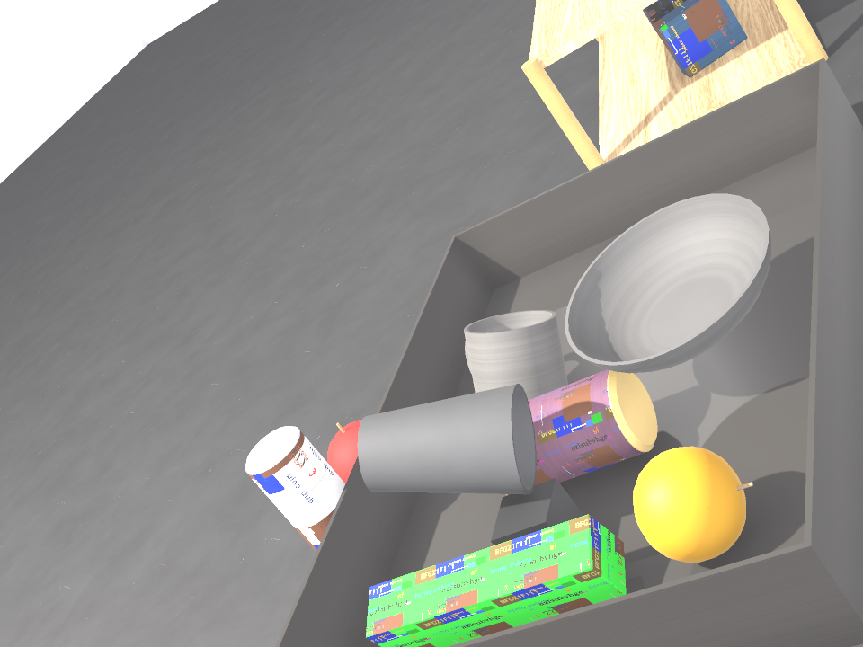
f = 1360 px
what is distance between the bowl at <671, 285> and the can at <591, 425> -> about 5.6 in
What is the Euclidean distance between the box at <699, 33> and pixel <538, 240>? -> about 13.0 in
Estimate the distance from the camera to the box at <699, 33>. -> about 58.3 in
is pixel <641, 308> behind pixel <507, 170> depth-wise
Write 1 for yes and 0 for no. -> 0
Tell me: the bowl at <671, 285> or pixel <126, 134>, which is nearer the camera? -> the bowl at <671, 285>
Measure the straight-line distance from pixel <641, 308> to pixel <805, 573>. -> about 14.1 in
